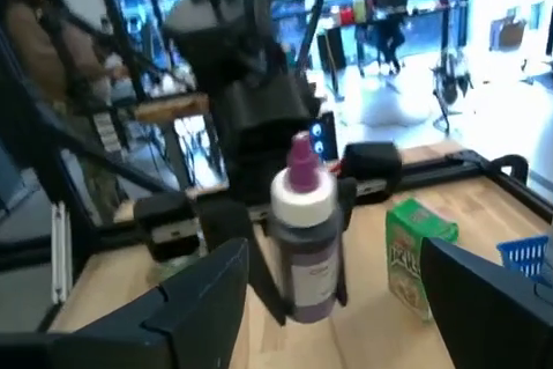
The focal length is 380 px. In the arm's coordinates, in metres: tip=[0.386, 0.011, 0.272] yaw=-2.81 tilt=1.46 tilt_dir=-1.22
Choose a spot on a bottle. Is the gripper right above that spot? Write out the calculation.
Bottle: pixel (308, 237)
Going straight down, the gripper lands: below the picture
Offset right in the picture ~ -0.015 m
Offset up in the picture ~ 0.052 m
Picture right, in the arm's axes = (cos(yaw), sin(yaw)) = (cos(-2.81), sin(-2.81)) = (-0.946, -0.326)
Picture up, in the arm's axes = (-sin(yaw), cos(yaw)) = (0.326, -0.946)
Move = offset right * picture right + offset up * picture up = -0.015 * (-0.946, -0.326) + 0.052 * (0.326, -0.946) = (0.031, -0.044) m
Goal = tip + move = (0.386, 0.011) + (0.031, -0.044) = (0.417, -0.033) m
Length of the move = sqrt(0.031**2 + (-0.044)**2) = 0.054 m
Lined up (within 0.02 m)? 0.054 >= 0.02, so no
